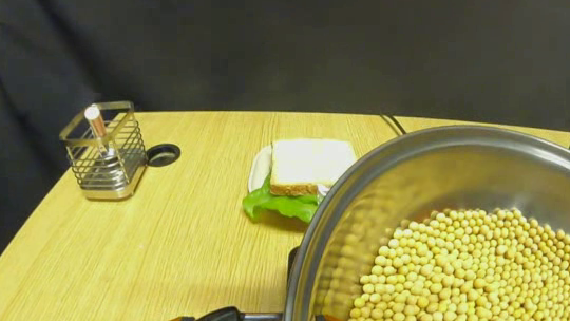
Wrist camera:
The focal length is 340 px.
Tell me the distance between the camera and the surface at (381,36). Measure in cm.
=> ~41.3cm
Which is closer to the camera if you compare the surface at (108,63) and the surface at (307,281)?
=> the surface at (307,281)
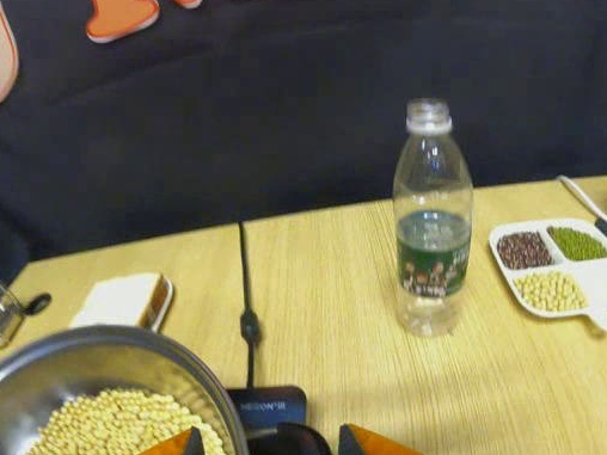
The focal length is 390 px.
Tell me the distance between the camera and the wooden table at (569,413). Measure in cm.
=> ~17.9cm
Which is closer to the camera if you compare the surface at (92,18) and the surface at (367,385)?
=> the surface at (367,385)
